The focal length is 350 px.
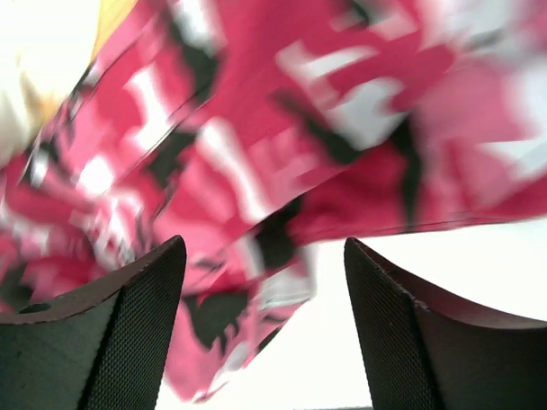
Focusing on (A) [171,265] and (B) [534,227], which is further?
(B) [534,227]

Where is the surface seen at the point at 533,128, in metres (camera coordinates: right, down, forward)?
(0.123, -0.036, 0.167)

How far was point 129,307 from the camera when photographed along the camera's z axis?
91 mm

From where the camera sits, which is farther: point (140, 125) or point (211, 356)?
point (211, 356)

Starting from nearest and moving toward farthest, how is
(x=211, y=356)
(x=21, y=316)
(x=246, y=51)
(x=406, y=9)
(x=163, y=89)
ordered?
1. (x=21, y=316)
2. (x=406, y=9)
3. (x=246, y=51)
4. (x=163, y=89)
5. (x=211, y=356)

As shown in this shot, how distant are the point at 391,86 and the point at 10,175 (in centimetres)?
42.4

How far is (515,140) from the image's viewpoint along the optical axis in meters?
0.172

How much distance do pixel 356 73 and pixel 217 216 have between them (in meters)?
0.132

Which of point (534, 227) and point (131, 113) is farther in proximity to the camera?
point (131, 113)

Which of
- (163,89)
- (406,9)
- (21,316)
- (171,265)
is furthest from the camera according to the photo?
(163,89)

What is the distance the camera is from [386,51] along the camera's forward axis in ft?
0.561

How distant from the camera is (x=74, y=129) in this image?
313 mm

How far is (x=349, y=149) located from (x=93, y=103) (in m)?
0.221

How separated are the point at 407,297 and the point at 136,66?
0.242 metres

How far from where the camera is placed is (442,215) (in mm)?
206

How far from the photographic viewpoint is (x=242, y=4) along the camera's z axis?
0.615 ft

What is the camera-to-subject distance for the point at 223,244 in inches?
10.16

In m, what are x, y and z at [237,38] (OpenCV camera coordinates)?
(-0.019, -0.091, 0.190)

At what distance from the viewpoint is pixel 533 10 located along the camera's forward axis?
0.517ft

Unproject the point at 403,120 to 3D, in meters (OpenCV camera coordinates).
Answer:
(0.072, -0.047, 0.196)

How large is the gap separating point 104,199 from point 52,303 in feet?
0.966

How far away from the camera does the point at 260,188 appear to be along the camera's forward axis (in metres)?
0.226

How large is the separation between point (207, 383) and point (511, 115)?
0.313 meters
